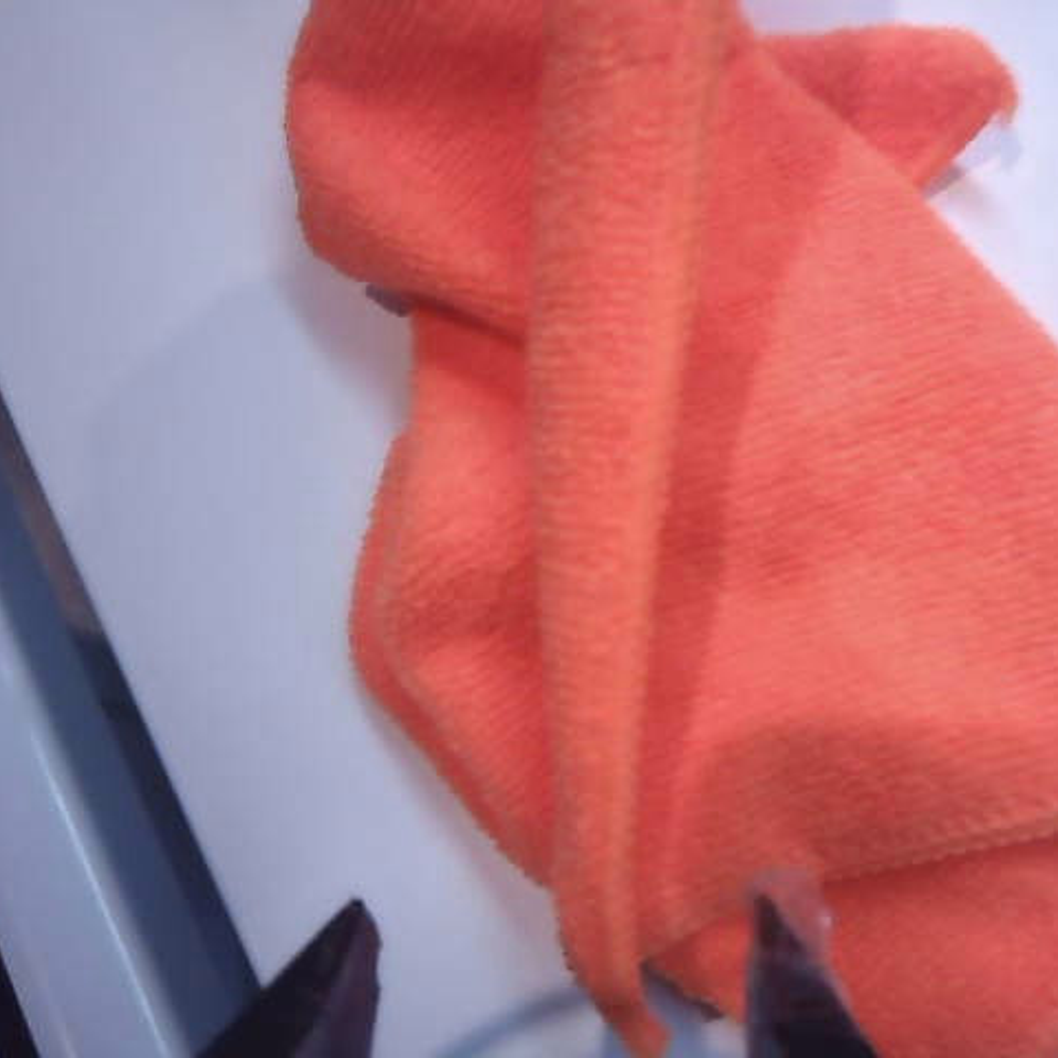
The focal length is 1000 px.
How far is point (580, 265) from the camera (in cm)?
14.2
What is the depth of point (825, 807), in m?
0.153
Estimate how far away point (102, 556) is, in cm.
21.7
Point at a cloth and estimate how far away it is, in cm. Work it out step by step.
Position in the image: (768, 560)
Endpoints: (380, 696), (1040, 332)
Apparent span = √((1040 - 380)² + (696 - 332)²) = 754 px
Physical span ≈ 13.4 cm
Distance from the camera = focal length · physical span / apparent span = 1000 · 13.4 / 754 = 17.8 cm
